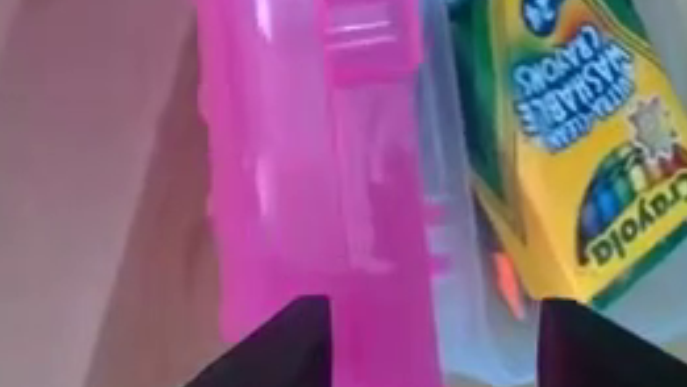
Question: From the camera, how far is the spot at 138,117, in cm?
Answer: That's 23.4 cm.

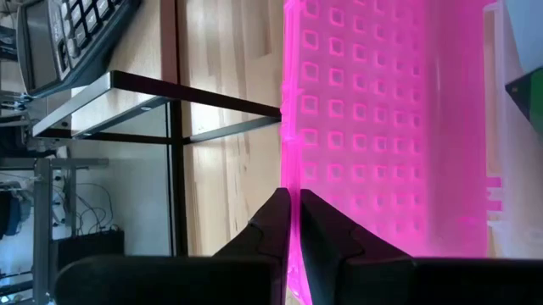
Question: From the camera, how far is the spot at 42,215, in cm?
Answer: That's 197.5 cm.

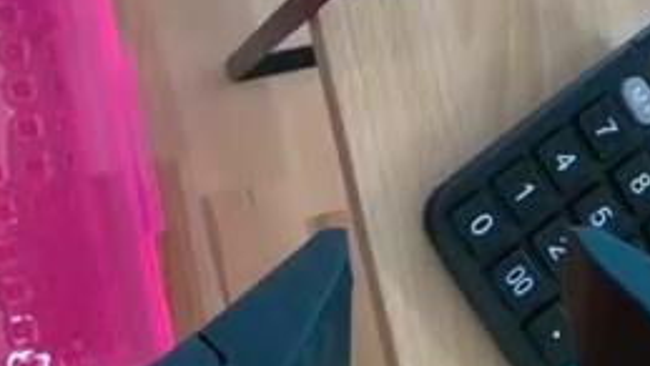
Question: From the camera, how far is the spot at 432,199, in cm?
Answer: That's 25.2 cm.

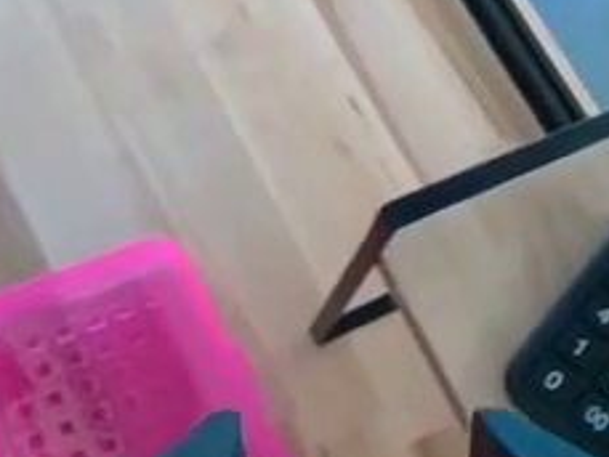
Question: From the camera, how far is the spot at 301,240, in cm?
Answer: That's 51.0 cm.

